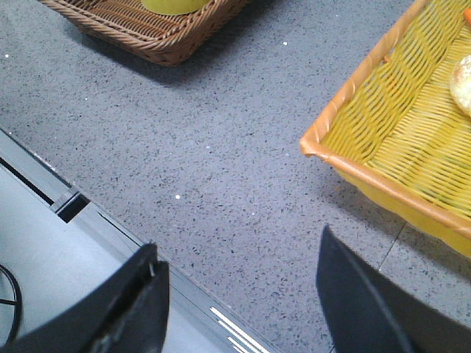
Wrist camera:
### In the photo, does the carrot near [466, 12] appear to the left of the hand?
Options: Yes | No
No

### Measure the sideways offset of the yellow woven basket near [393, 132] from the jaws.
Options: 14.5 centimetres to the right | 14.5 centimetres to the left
14.5 centimetres to the right

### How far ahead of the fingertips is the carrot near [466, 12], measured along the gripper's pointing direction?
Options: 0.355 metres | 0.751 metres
0.355 metres

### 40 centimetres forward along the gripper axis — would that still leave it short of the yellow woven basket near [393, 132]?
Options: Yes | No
No

